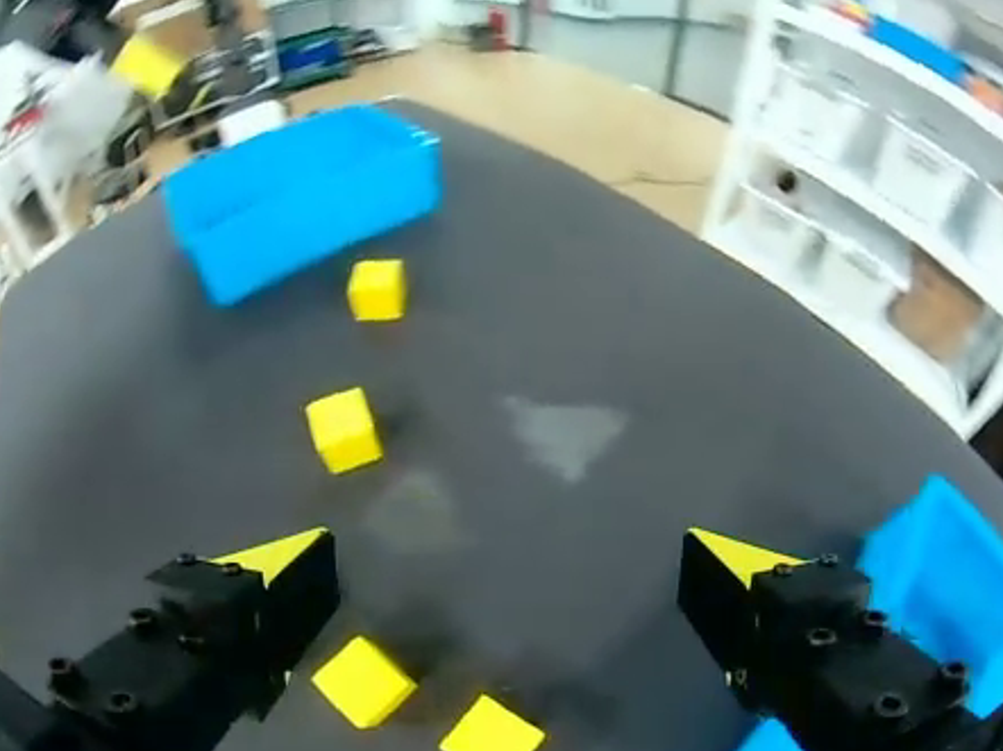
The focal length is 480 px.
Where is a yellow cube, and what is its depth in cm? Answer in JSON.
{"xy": [373, 289], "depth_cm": 31.1}
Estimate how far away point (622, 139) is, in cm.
224.8
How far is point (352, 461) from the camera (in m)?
0.247
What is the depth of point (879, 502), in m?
0.249
